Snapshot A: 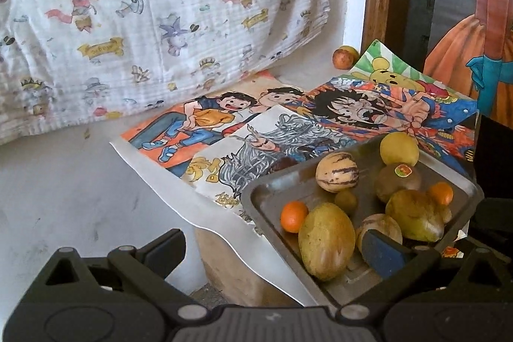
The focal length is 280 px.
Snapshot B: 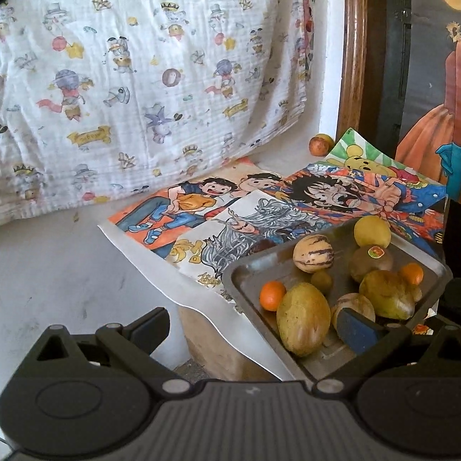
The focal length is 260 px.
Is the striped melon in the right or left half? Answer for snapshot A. Right
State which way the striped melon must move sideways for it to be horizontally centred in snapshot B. Left
